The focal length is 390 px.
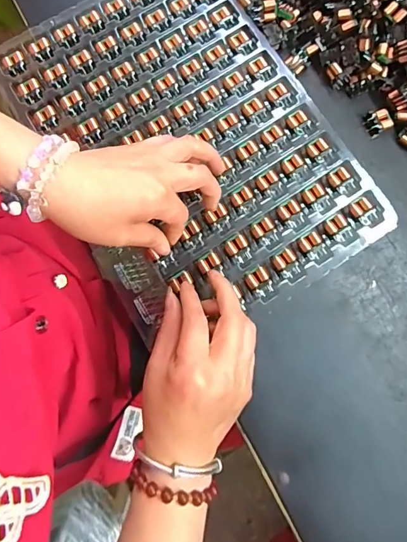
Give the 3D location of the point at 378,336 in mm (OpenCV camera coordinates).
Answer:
(149, 45, 373)

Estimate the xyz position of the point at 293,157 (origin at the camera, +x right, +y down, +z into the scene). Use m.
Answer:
(0.081, -0.108, 0.346)

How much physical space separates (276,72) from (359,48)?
7.5cm

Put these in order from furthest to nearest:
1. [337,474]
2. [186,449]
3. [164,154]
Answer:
[337,474] → [186,449] → [164,154]

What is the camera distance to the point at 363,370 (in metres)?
0.37

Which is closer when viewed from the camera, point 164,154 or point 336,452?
point 164,154

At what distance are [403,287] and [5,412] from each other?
0.32 m

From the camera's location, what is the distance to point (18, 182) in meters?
0.24

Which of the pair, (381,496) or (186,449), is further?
(381,496)

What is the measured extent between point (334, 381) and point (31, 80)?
376 mm

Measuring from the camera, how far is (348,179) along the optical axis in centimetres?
34.9

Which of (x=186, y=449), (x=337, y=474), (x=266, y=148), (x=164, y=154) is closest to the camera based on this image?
(x=164, y=154)

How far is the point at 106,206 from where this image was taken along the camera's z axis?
0.26 m

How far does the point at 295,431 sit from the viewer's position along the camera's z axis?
14.66 inches

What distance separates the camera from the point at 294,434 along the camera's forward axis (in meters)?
0.37

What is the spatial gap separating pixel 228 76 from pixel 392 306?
9.90 inches

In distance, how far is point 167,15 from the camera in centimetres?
33.1

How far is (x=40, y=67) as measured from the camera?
12.78 inches

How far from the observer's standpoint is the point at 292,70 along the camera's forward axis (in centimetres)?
34.1

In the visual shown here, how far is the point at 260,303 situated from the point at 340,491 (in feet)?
0.52

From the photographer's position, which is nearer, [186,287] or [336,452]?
[186,287]

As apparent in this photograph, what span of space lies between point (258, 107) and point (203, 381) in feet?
0.76

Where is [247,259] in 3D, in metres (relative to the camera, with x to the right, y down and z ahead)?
(0.037, -0.017, 0.349)
